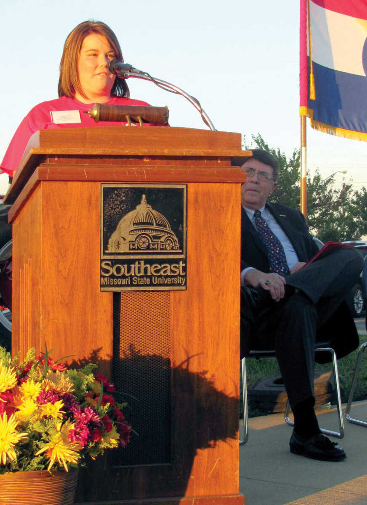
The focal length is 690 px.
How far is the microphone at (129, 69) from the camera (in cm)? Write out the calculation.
Edges: (109, 63), (147, 75)
Actual size parallel to the image plane ≈ 16.1 cm
Size in pixels = sqrt((147 - 109)^2 + (75 - 63)^2) = 40 px
Distance = focal length * actual size / size in pixels = 690 * 16.1 / 40 = 277.7 cm
